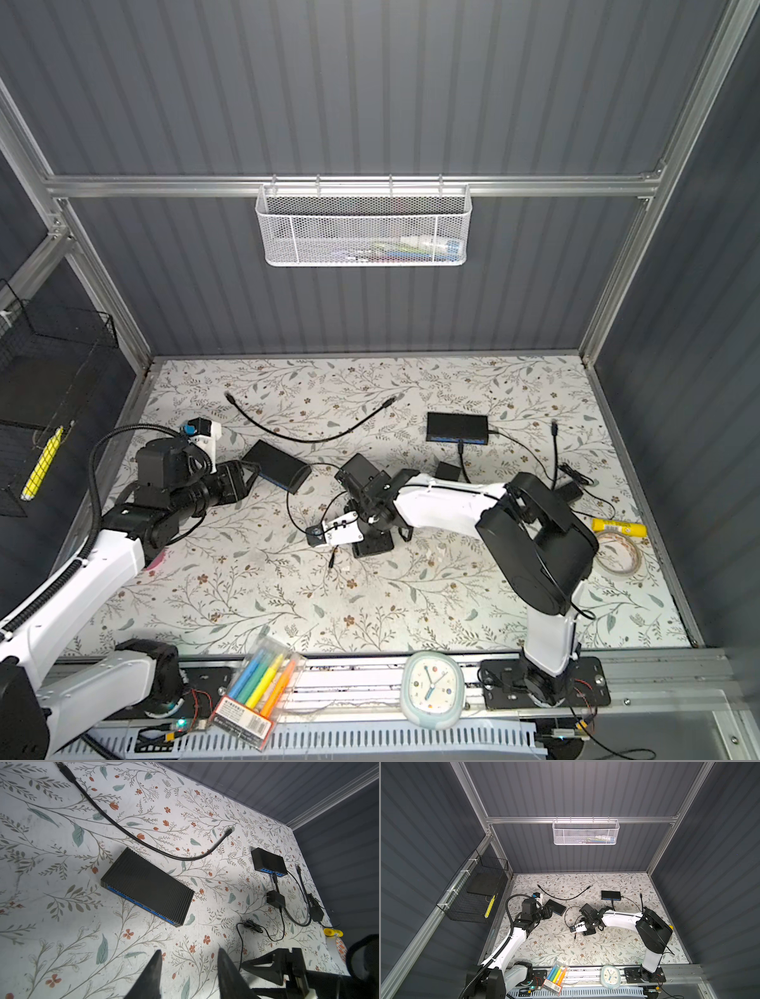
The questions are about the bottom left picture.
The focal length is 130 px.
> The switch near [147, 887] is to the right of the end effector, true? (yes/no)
no
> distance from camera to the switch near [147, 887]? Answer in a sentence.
The camera is 21.6 cm from the switch near [147, 887].
